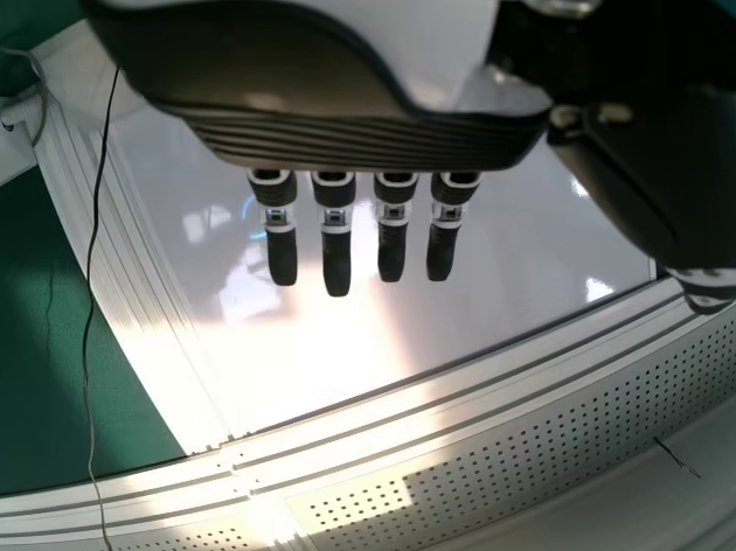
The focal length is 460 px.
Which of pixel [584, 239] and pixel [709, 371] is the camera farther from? pixel [709, 371]
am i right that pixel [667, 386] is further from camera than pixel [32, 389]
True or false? true
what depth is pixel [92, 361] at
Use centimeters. 52.7 cm
